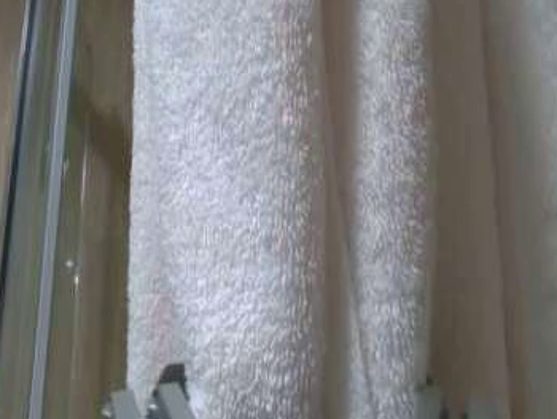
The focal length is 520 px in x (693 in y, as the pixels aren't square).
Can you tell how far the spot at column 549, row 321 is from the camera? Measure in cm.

23.2 cm

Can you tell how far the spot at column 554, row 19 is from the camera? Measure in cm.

24.7 cm

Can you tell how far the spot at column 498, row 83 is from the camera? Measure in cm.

25.1 cm

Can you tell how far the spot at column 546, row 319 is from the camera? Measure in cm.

23.3 cm

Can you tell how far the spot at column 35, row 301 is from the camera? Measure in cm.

41.2 cm

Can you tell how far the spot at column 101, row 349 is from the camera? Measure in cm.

80.8 cm

